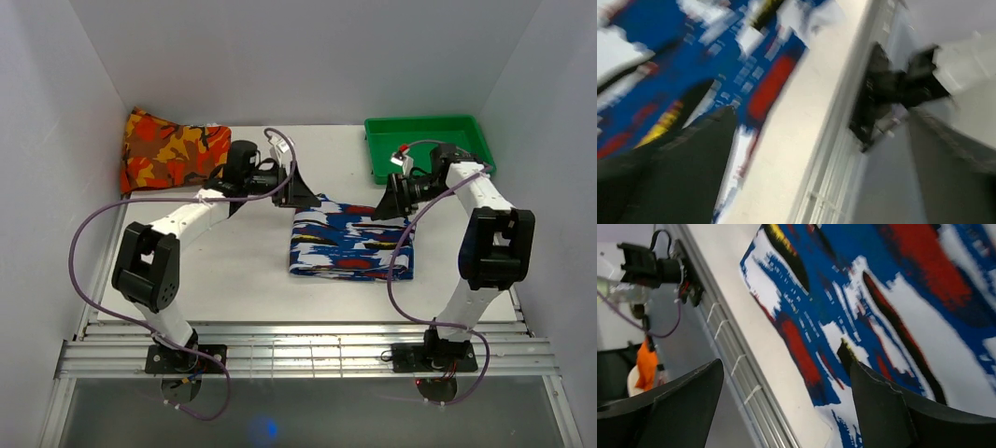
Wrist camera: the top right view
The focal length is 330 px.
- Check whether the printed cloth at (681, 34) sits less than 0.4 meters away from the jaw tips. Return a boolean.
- true
